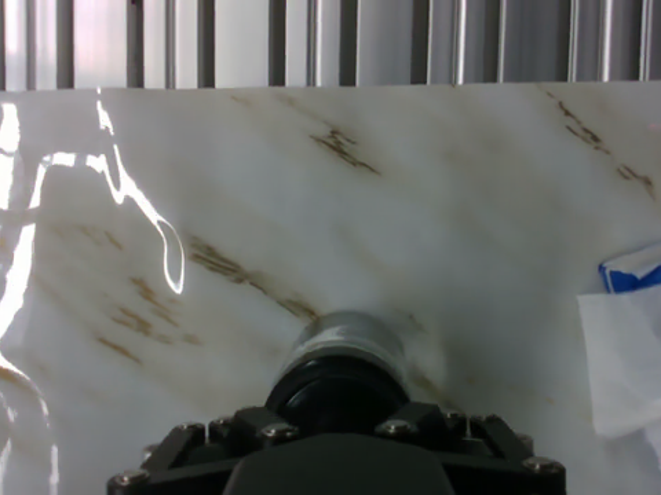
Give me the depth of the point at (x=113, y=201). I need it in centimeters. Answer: 35.7 cm.
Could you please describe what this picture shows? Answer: A black robotic gripper is positioned at a clear container with a black top on a shiny, marble-patterned surface, with a white and blue item at the right edge and a ridged, metallic-looking panel along the top.
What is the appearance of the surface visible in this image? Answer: Glossy white marble pattern with brown veining
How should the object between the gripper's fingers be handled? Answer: It should be gripped gently but securely, as its clear, smooth body may slip or be fragile.
